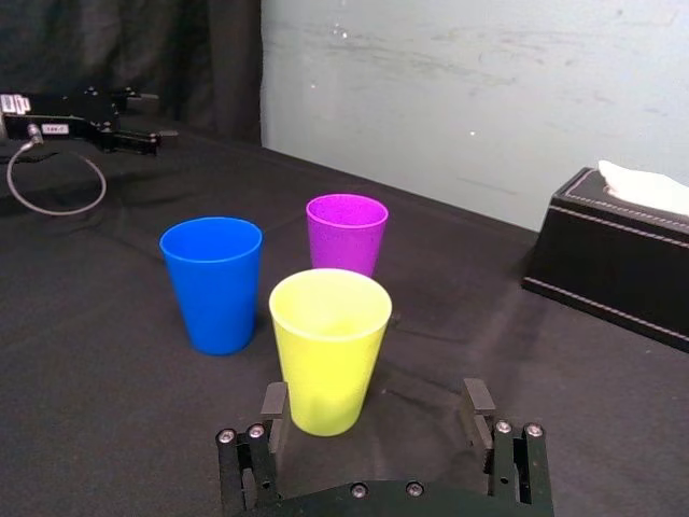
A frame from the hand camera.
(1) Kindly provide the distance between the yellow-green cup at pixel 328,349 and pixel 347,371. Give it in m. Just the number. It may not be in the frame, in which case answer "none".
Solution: 0.021
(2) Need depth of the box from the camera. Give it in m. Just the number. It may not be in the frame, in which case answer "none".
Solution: 0.348
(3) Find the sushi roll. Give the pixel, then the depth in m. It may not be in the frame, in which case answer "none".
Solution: none
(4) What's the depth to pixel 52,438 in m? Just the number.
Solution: 0.232
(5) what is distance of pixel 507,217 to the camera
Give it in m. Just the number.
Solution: 0.802
